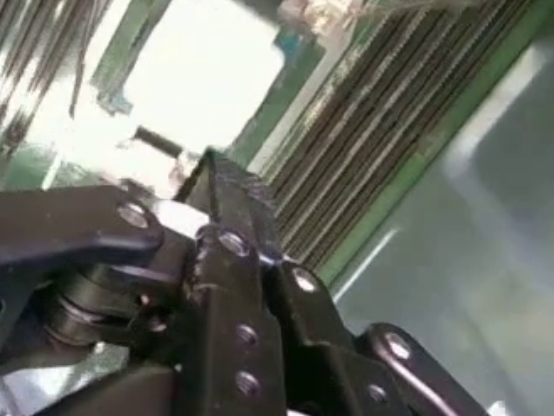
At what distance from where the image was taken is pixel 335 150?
252 millimetres

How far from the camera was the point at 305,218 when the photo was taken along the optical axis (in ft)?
0.867

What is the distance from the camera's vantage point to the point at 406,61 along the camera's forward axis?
0.791ft

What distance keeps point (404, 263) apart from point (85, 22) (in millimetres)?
140

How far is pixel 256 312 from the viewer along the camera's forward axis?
10.4 centimetres

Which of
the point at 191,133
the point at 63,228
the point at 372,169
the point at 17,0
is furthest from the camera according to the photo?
the point at 372,169

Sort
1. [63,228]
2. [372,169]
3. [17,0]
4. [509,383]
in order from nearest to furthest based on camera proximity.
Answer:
[63,228], [509,383], [17,0], [372,169]

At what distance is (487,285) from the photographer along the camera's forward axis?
20.6 centimetres

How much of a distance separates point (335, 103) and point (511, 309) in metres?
0.093

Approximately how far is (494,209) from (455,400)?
11.7 centimetres

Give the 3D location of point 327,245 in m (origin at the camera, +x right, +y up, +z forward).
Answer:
(0.019, -0.015, 0.270)

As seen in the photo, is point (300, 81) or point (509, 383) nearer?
point (509, 383)

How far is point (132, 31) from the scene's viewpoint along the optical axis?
0.222 metres

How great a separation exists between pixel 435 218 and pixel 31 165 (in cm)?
14.9

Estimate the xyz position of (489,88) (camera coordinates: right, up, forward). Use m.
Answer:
(0.074, 0.042, 0.250)

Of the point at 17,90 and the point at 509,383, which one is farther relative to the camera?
the point at 17,90

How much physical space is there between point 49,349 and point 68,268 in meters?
0.014

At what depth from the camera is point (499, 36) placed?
241mm

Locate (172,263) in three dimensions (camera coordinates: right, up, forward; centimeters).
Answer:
(-1.9, -1.0, 11.7)

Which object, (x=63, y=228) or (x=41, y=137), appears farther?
(x=41, y=137)

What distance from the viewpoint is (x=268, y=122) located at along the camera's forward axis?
243mm

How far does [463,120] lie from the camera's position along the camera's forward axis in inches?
10.02

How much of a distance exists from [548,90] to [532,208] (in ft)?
0.156
